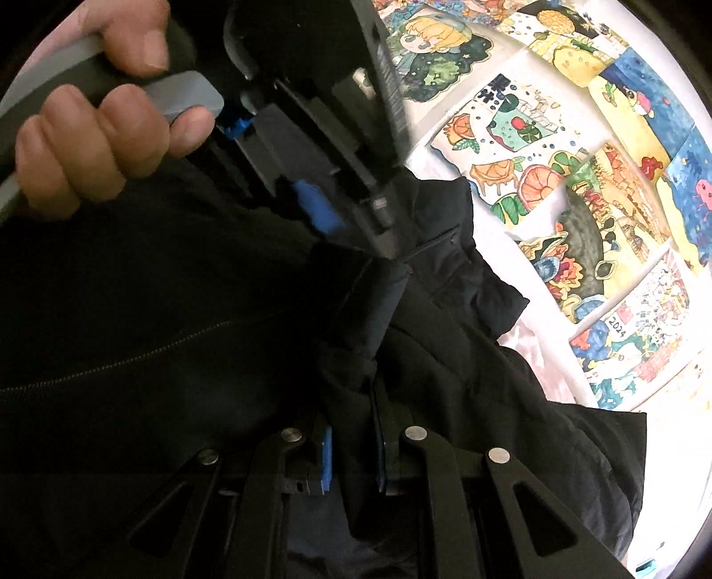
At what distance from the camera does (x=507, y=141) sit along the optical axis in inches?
16.61

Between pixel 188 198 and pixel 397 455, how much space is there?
168 millimetres

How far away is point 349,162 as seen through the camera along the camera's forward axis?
0.103 meters

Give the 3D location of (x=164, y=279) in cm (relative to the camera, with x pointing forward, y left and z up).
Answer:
(9.9, 8.2, 1.3)

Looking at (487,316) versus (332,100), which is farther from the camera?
(487,316)

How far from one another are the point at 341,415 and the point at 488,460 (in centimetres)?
5.2

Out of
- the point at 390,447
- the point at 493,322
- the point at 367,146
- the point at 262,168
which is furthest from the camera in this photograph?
the point at 493,322

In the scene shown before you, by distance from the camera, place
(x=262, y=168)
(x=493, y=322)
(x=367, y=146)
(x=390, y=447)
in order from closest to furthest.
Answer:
(x=390, y=447), (x=367, y=146), (x=262, y=168), (x=493, y=322)

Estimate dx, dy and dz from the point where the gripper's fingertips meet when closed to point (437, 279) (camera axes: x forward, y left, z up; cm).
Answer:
(17.1, -9.6, 7.1)

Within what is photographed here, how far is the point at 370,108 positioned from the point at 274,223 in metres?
0.090

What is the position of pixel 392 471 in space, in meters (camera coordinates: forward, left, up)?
(0.063, -0.011, -0.043)

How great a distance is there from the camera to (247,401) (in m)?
0.097

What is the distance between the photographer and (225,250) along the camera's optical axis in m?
0.131

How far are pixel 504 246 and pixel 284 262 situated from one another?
52.1 cm

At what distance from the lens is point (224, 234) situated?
0.135 metres

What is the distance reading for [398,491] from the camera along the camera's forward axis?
0.204ft

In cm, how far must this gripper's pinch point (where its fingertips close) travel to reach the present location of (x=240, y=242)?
9.5

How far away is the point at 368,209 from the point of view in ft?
0.409

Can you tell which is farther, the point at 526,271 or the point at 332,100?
the point at 526,271

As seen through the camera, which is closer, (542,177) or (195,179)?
(195,179)

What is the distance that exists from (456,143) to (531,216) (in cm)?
22.1

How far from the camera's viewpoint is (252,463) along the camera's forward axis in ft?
0.202

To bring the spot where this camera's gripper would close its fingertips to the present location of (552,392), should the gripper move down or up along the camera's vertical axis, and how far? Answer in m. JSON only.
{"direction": "down", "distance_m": 0.100}

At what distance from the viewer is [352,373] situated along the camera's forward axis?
0.333 ft

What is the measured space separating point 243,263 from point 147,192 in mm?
78

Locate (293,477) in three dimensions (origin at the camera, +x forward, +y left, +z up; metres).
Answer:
(0.062, 0.016, -0.045)

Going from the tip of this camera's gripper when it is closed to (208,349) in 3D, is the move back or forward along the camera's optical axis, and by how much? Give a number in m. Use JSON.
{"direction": "back", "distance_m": 0.031}
